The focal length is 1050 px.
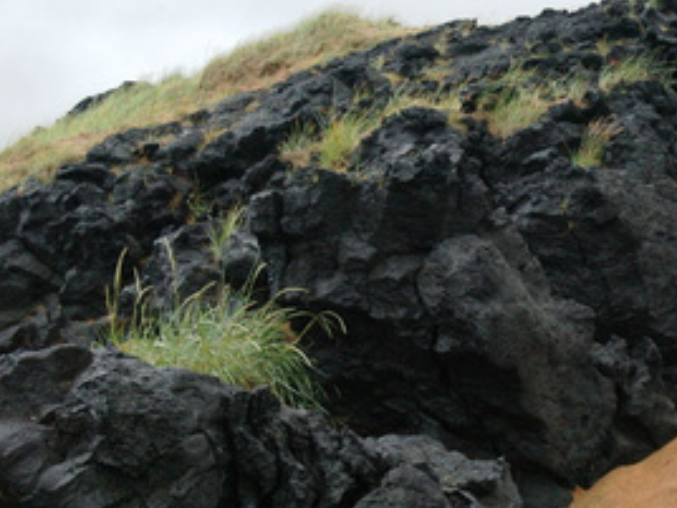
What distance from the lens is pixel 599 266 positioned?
27.8 feet

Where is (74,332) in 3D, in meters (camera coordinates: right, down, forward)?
(-2.48, 0.78, 10.59)

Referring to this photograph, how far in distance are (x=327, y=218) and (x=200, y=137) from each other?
6.24 meters

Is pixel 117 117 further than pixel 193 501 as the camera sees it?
Yes

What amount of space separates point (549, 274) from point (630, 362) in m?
1.15

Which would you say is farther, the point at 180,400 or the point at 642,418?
the point at 642,418

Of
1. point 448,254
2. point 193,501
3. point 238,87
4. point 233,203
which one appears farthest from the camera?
point 238,87

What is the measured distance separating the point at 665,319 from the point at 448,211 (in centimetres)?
209

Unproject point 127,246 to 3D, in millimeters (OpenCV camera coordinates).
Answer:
(-2187, -56, 11713)

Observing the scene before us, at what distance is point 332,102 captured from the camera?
13.4m

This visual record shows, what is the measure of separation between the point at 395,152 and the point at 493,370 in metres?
2.62

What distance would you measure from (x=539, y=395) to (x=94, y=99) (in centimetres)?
1958

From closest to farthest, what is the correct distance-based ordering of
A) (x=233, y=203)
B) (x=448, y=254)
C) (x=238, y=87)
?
(x=448, y=254)
(x=233, y=203)
(x=238, y=87)

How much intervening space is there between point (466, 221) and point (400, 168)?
2.01ft

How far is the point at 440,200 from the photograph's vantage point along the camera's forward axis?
7600 mm

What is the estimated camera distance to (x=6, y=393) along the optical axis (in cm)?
629

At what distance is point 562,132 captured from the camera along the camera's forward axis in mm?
10107

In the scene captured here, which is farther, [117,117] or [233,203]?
[117,117]

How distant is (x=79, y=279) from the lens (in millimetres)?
11535

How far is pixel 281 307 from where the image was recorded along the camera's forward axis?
7.86m

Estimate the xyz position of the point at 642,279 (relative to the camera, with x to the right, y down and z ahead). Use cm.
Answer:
(249, 20, 834)

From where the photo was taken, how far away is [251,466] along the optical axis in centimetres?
566

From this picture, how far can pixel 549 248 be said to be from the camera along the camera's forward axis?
8.61 meters
